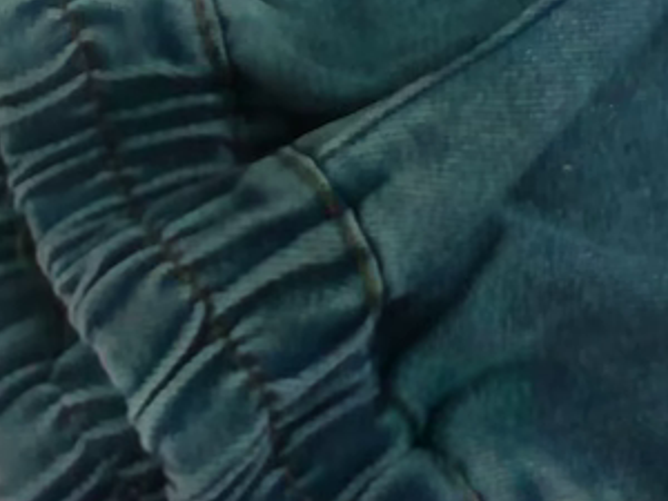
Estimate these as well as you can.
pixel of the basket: Not in the image
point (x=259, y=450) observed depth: 21.0cm
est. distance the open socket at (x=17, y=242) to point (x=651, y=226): Not in frame
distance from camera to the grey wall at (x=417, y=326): Not in view
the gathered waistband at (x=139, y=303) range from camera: 21.1cm
